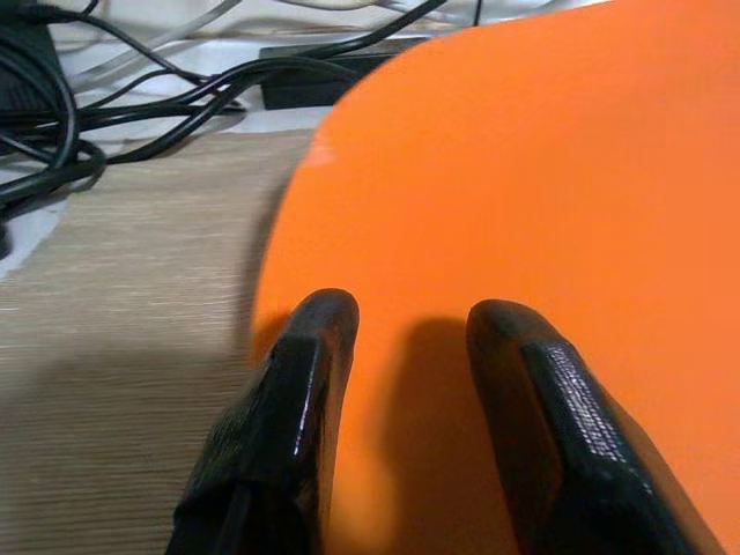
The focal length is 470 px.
Looking through the camera, the point at (452, 27) is about 36.2cm away.
The estimated distance from the point at (49, 488) to the point at (35, 357) is 5.2cm.
Along the camera's viewing axis, the point at (35, 357) is 14.4cm out.
